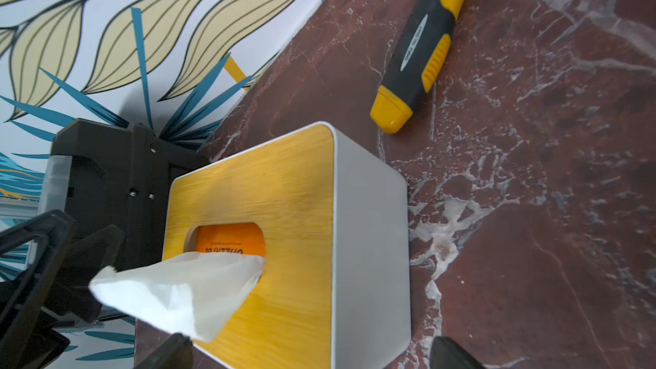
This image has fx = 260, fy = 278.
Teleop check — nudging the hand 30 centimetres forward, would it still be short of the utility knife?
no

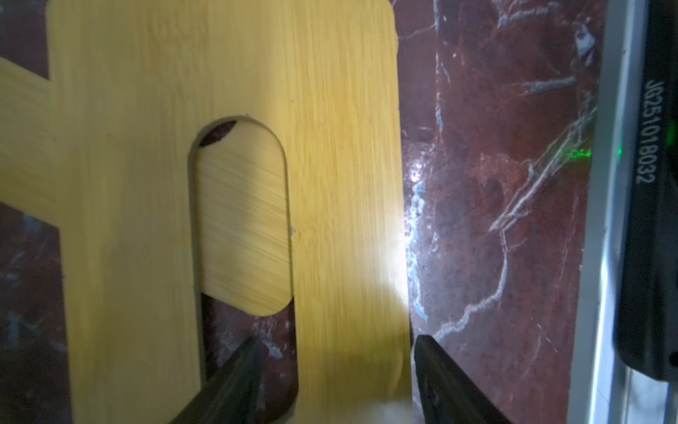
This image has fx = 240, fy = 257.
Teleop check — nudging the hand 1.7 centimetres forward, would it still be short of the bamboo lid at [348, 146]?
yes

